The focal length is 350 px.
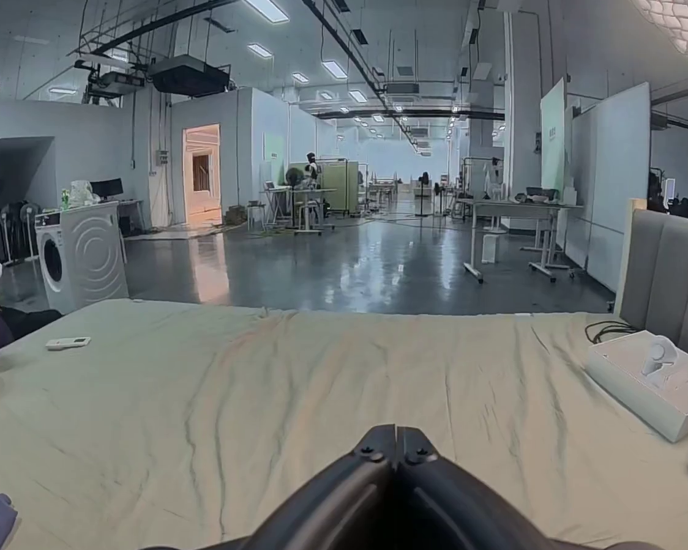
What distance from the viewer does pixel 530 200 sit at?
299.5 centimetres

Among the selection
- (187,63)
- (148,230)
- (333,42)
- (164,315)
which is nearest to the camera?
(164,315)

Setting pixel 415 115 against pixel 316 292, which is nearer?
pixel 316 292

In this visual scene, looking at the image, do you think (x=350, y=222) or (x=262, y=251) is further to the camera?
(x=350, y=222)

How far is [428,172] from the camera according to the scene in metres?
6.822

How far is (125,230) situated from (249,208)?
2.970 m

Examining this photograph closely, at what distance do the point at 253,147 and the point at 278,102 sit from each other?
1.348m

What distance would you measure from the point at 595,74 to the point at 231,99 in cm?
744.0

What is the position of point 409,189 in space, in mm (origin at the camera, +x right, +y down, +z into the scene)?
(1304, -1759, 6904)

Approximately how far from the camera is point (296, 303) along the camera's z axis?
2.809m

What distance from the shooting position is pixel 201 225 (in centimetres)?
726.8

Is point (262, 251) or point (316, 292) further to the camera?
point (262, 251)

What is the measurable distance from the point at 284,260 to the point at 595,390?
3.941 meters

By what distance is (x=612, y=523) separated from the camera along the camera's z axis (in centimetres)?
27.3

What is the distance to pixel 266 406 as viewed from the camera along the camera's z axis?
611 mm

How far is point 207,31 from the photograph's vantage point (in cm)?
587.5

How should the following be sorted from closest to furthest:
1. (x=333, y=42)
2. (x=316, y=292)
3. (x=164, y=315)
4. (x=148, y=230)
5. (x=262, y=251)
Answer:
(x=164, y=315)
(x=316, y=292)
(x=262, y=251)
(x=333, y=42)
(x=148, y=230)

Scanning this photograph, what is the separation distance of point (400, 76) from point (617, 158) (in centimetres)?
618.3

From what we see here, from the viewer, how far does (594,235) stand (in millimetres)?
2852

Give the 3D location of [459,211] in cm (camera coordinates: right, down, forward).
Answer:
(230.6, -130.4, 670.5)

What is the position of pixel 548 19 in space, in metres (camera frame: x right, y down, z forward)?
(3.449, -4.667, 4.408)

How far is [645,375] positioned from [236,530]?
73.2cm

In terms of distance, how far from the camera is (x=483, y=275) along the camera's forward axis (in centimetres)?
323.4
